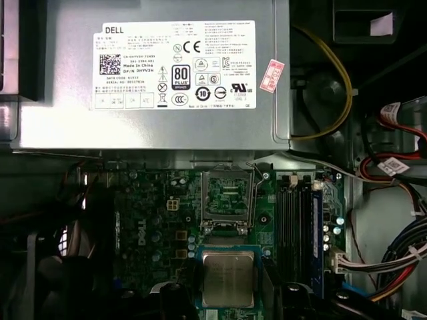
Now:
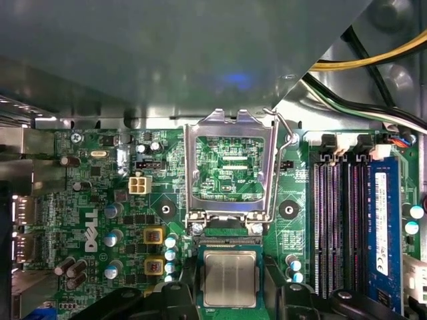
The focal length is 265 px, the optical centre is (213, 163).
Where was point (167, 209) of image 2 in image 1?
[189, 219]
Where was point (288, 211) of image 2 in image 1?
[263, 220]
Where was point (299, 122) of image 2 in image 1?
[271, 163]
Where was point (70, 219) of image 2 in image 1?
[129, 225]
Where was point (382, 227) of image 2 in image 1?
[315, 230]
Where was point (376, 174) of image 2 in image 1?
[313, 199]
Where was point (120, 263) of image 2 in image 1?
[160, 252]
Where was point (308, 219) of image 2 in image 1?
[275, 225]
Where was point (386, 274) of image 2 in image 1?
[317, 257]
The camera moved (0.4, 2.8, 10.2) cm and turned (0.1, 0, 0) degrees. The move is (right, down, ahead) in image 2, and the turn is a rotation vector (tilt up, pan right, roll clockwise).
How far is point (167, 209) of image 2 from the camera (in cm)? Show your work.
In image 1: (189, 219)
Lens distortion: small
Without the rotation = (189, 219) rotated by (-0.1, 0, 0) degrees = (189, 219)
Parallax in x = 189 - 167 = 22 px
Pixels from centre = 189 - 213 = -24 px
Depth = (focal length × move right - pixels from centre × move ahead) / parallax = (265 × 0.4 - (-24) × 10.2) / 22 = (106 - (-244.8)) / 22 = 350.8 / 22 = 15.9 cm
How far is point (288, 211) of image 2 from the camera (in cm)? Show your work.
In image 1: (263, 220)
Lens distortion: small
Without the rotation = (263, 220) rotated by (-0.1, 0, 0) degrees = (263, 220)
Parallax in x = 263 - 288 = -25 px
Pixels from centre = 263 - 213 = 50 px
Depth = (focal length × move right - pixels from centre × move ahead) / parallax = (265 × 0.4 - 50 × 10.2) / (-25) = (106 - 510) / (-25) = -404 / (-25) = 16.2 cm
